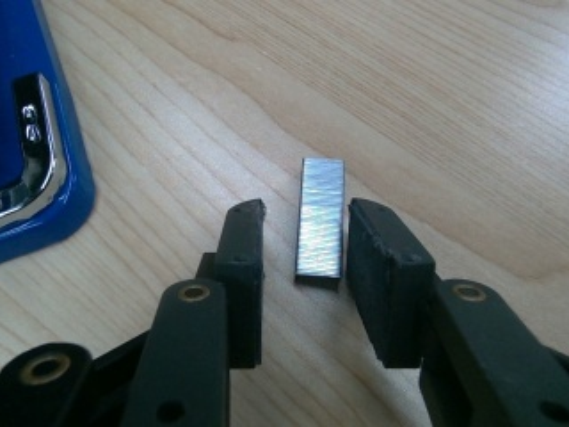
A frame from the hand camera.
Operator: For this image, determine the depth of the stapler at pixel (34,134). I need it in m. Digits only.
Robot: 0.110
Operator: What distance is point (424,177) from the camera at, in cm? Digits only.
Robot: 12.3
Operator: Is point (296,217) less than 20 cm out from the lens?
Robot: yes
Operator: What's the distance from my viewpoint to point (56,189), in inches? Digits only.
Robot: 4.3
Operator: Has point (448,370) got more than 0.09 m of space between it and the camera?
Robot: no
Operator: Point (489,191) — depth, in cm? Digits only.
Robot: 12.1
